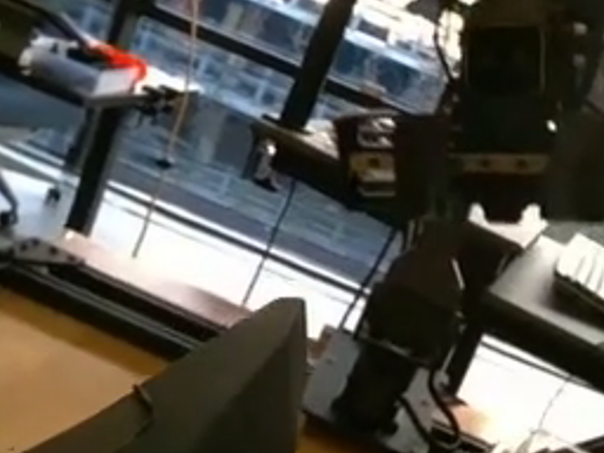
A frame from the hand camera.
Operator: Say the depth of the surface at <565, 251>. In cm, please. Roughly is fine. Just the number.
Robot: 134
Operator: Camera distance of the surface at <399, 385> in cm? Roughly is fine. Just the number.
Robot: 70
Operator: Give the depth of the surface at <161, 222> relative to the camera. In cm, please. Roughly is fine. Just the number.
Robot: 347
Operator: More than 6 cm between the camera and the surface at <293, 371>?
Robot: Yes
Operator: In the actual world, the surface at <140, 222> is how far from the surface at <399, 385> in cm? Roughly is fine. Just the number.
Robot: 279
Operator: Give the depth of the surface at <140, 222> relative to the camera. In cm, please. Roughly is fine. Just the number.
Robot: 337
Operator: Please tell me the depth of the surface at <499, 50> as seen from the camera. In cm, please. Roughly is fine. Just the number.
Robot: 42
